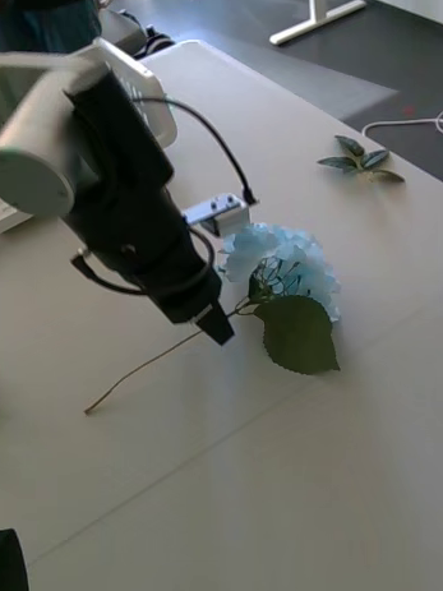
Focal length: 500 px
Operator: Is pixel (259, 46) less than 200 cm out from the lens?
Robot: no
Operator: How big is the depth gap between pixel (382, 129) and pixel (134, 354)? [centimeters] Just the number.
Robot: 146.8
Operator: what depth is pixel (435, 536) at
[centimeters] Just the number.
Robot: 41.1
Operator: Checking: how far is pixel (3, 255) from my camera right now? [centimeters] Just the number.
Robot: 77.1
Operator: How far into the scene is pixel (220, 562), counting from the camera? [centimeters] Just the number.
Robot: 43.4
